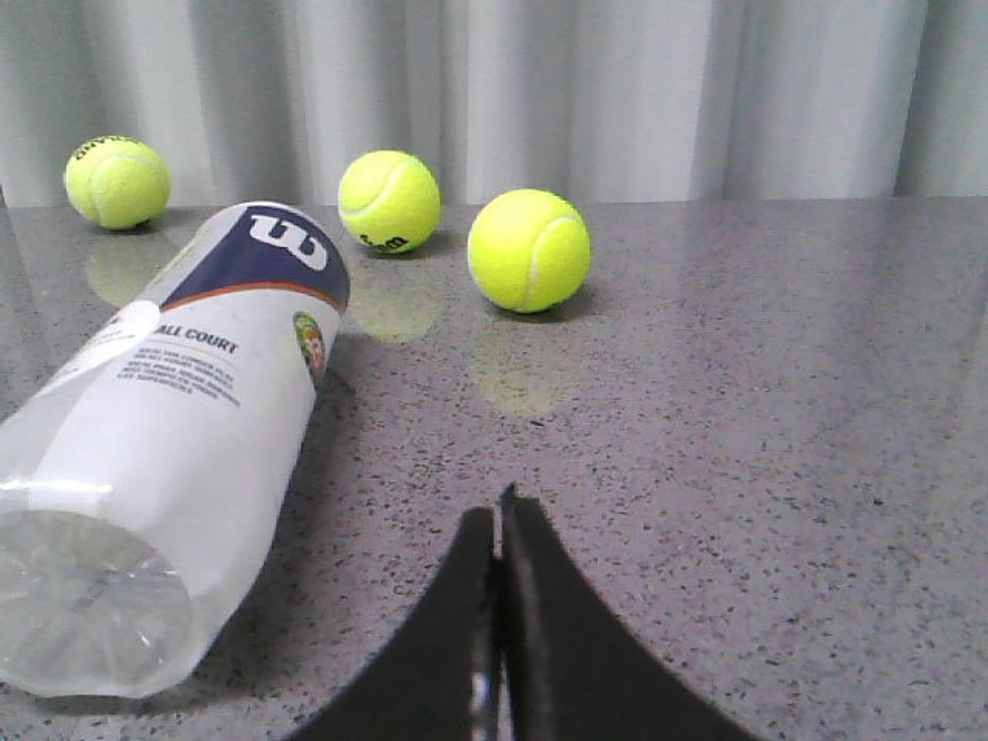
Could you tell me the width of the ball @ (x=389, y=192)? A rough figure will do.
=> 7 cm.
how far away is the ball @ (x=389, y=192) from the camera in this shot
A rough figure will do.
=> 48 cm.
